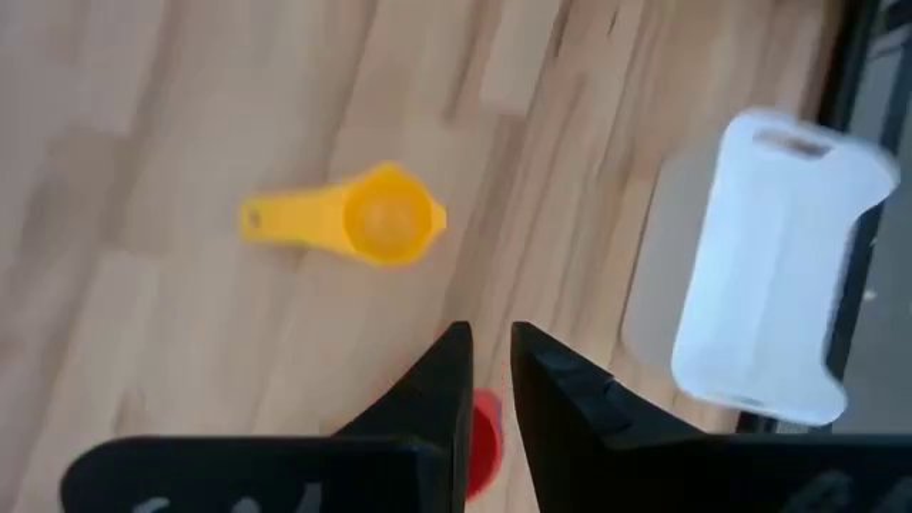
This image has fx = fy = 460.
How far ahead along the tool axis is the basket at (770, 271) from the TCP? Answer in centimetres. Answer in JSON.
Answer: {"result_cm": 27.1}
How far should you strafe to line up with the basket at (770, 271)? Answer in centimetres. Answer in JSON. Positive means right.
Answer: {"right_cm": 26.2}
